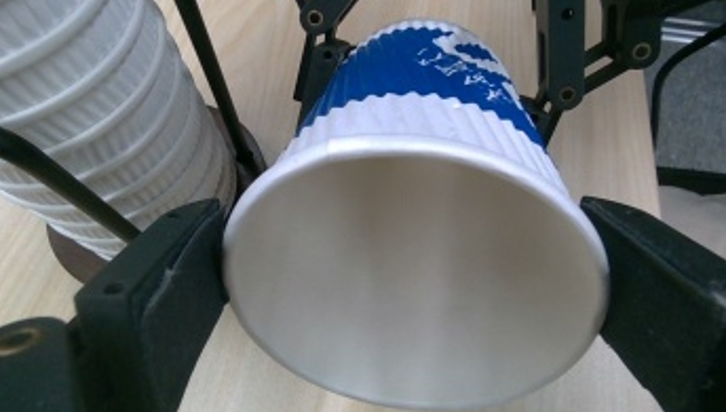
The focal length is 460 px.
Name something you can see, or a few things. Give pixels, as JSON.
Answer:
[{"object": "held cup", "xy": [418, 271]}]

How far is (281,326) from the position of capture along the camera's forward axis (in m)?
0.10

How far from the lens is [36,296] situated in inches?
8.30

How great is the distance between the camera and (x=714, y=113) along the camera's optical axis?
1063 mm

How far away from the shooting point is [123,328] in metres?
0.06

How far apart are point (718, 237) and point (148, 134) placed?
0.35m

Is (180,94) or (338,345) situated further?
(180,94)

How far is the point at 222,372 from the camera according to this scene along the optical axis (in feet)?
0.65

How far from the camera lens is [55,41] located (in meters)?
0.10

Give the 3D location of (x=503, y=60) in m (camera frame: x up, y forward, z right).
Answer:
(0.088, 0.277, 0.085)

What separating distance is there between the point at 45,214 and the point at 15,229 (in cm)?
9.4

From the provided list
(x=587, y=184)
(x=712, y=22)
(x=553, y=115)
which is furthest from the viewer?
(x=712, y=22)

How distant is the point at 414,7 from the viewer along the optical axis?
0.30 meters

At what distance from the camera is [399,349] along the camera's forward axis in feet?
0.36

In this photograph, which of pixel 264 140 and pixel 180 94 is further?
pixel 264 140

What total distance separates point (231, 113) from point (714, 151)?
1175 mm

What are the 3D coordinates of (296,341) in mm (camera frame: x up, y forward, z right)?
(-32, 107, -16)

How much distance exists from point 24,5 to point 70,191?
51 mm
